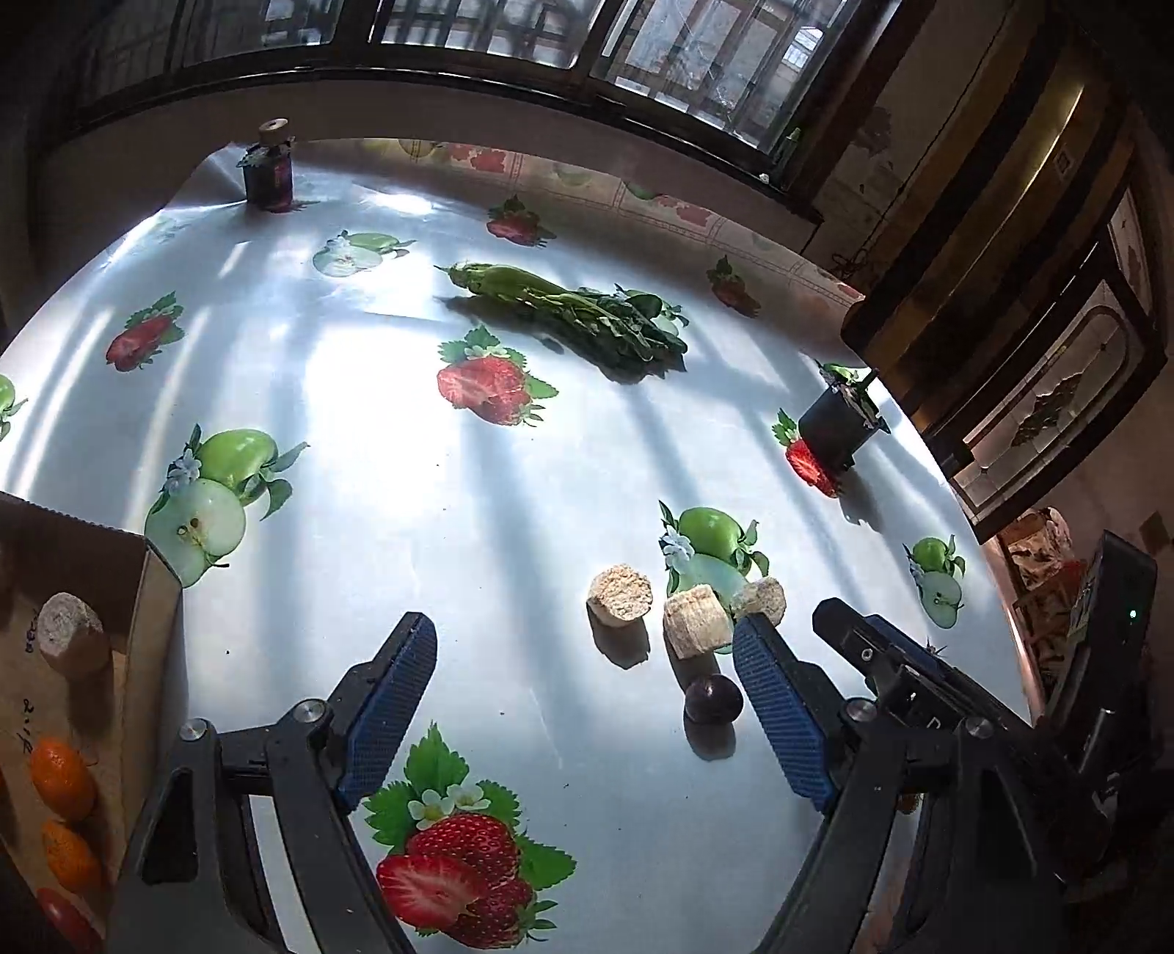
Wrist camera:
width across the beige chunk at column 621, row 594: 1.1 inches
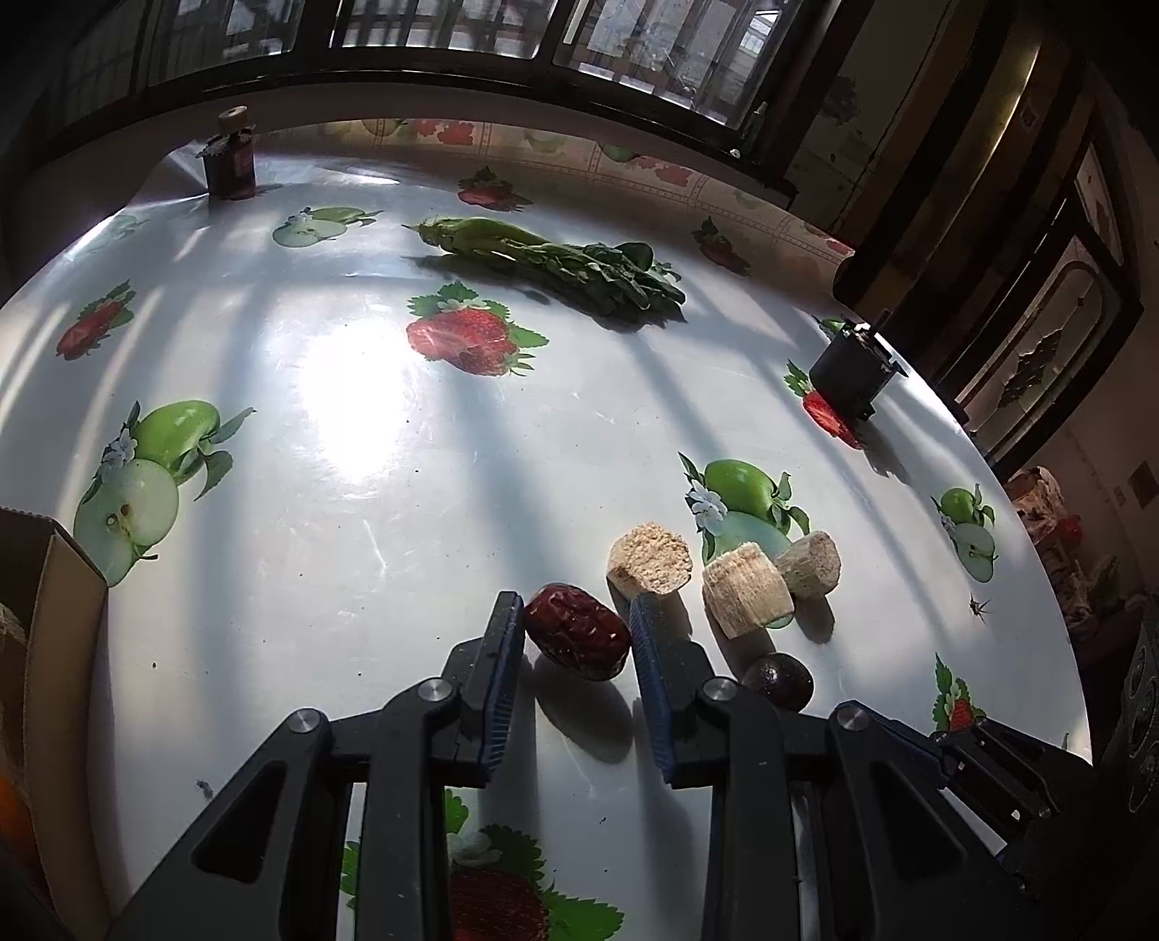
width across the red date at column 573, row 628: 0.8 inches
